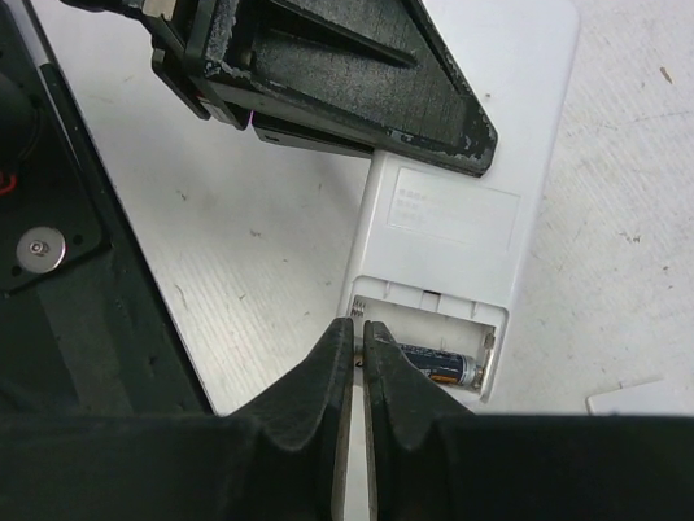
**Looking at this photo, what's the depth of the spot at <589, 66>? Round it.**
Roughly 32 cm

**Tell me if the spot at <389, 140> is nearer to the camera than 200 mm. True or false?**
True

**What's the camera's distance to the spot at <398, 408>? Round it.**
Roughly 8 cm

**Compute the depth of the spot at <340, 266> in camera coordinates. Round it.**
Roughly 31 cm

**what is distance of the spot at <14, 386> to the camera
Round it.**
Roughly 30 cm

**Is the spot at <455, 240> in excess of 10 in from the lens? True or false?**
False

